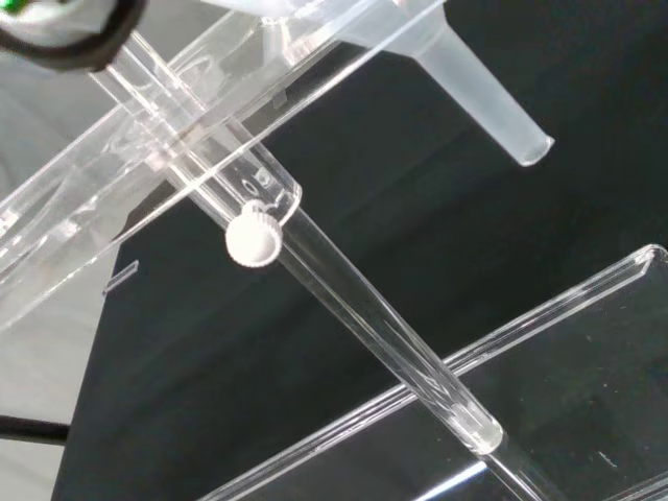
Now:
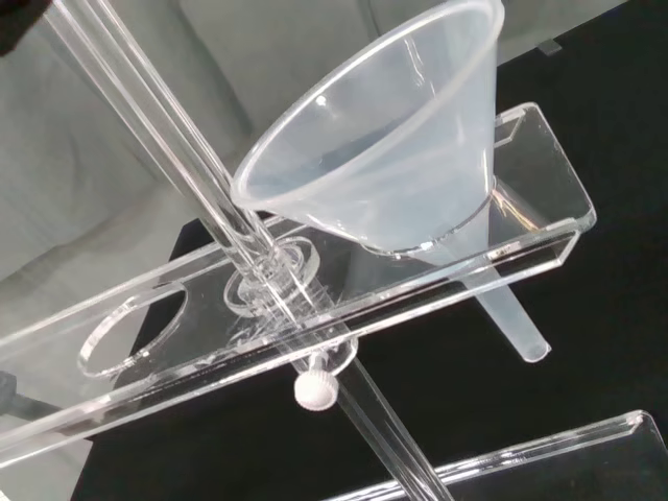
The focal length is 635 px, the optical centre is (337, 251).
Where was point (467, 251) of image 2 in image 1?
out of view
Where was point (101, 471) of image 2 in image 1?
[82, 461]
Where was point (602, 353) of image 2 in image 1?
[595, 205]
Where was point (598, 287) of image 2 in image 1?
[578, 143]
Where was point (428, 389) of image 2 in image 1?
[414, 291]
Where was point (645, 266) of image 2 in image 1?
[624, 110]
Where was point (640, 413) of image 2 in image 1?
[650, 248]
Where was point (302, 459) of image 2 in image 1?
[290, 395]
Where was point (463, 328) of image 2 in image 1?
[441, 222]
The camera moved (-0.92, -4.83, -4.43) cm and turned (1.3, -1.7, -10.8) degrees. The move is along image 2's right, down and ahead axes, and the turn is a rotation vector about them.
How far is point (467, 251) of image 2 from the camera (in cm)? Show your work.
In image 1: out of view, so can't triangulate
Depth by eye ≈ 16.8 cm
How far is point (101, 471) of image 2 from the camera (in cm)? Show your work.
In image 1: (82, 461)
Lens distortion: small
With the camera's turn undone = (82, 461) rotated by (-1.3, 1.7, 10.8) degrees = (66, 425)
Disparity in y = 425 - 471 = -46 px
Pixels from centre = 425 - 251 = 174 px
Depth = (focal length × move down - pixels from centre × move ahead) / disparity = (635 × (-4.83) - 174 × (-4.43)) / (-46) = (-3067.05 - (-770.82)) / (-46) = -2296.23 / (-46) = 49.9 cm
